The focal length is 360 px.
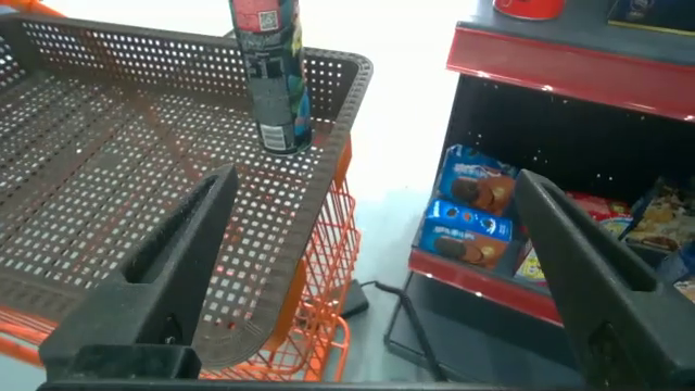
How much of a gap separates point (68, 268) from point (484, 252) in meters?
0.528

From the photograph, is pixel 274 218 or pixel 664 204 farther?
pixel 664 204

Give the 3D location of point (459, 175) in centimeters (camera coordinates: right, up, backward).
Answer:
(20.6, 4.5, -64.9)

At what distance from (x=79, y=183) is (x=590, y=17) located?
0.544m

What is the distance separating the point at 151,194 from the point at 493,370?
2.781 ft

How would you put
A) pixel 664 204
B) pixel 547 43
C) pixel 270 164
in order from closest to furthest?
pixel 547 43 → pixel 270 164 → pixel 664 204

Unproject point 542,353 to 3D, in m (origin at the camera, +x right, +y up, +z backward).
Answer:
(0.485, -0.382, -0.876)

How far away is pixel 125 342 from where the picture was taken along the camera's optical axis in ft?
0.216

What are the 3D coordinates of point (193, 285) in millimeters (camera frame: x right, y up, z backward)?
(-40, -22, -92)

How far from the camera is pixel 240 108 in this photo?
0.463 m

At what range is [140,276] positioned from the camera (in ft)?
0.269

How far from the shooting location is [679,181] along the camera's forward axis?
0.538m

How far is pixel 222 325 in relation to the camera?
11.35 inches

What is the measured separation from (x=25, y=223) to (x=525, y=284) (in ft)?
2.143

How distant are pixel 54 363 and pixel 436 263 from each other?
59.2cm

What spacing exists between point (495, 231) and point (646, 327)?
1.626 feet

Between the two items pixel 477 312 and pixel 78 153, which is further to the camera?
pixel 477 312

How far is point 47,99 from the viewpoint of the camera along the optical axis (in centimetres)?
47.5

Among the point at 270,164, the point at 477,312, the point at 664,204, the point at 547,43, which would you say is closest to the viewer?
the point at 547,43

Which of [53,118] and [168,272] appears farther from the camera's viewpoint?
[53,118]

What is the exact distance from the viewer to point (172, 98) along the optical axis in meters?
0.482

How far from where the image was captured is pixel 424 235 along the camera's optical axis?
0.594 metres

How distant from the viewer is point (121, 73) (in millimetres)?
489
